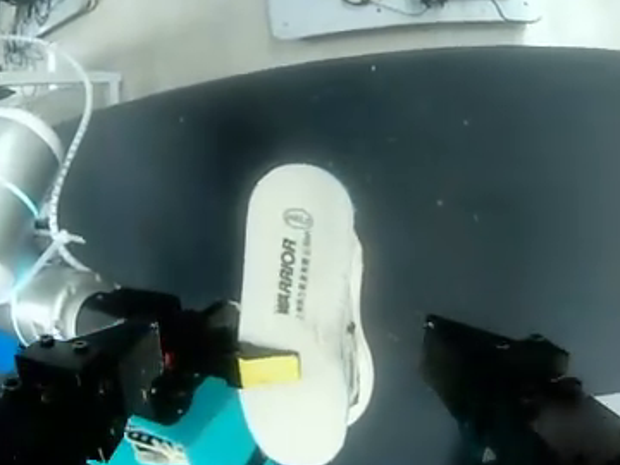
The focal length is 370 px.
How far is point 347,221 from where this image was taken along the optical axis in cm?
20.5

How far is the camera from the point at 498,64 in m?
0.28

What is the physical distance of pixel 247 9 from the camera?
1.04 m

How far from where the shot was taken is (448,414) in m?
0.37

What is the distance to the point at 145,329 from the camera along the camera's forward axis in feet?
0.27

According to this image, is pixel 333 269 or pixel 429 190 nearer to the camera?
pixel 333 269

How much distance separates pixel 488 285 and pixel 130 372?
1.096 feet

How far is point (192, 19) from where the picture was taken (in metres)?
1.11

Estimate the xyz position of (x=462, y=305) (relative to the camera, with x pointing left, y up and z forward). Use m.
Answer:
(-0.153, -0.077, 0.341)

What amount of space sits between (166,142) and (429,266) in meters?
0.35

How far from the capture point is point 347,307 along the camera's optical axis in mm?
216

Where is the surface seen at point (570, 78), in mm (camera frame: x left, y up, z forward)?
(-248, 130, 253)

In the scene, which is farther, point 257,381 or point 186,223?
point 186,223

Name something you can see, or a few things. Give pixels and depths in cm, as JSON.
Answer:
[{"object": "insole", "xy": [302, 288], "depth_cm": 21.8}]

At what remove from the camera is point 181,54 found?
115.9 centimetres

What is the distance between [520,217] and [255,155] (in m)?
0.28

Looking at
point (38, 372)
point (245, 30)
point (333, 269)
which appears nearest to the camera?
point (38, 372)

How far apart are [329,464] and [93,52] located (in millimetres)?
1777
